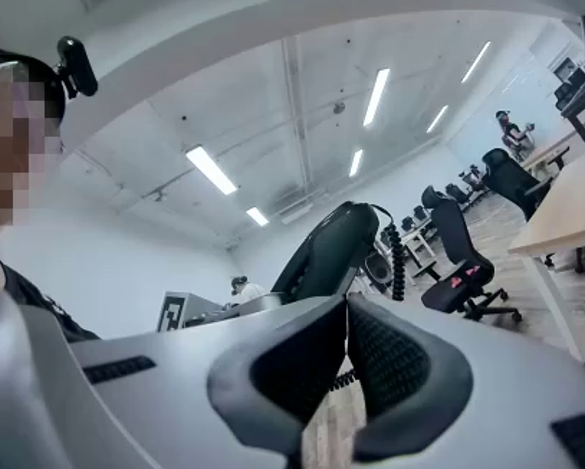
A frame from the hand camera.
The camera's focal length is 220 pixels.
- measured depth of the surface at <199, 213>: 4.396m.
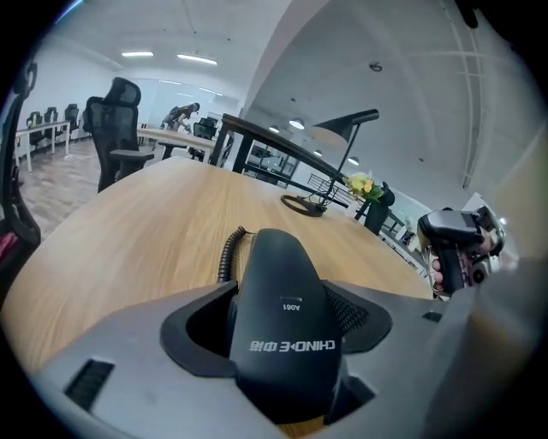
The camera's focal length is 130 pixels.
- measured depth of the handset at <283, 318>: 0.070m.
